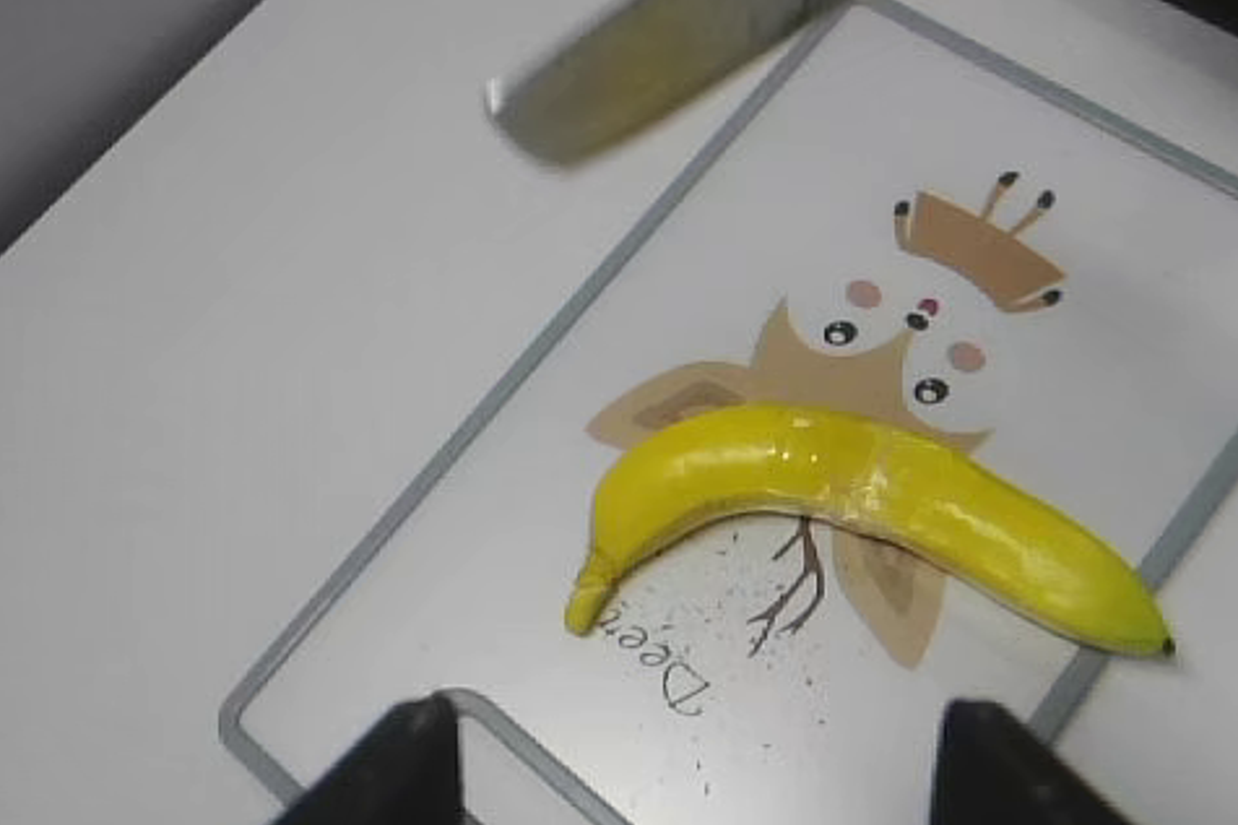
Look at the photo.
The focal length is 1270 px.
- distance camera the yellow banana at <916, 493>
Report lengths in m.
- ~0.391 meters.
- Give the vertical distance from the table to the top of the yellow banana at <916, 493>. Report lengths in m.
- ~0.036 meters.
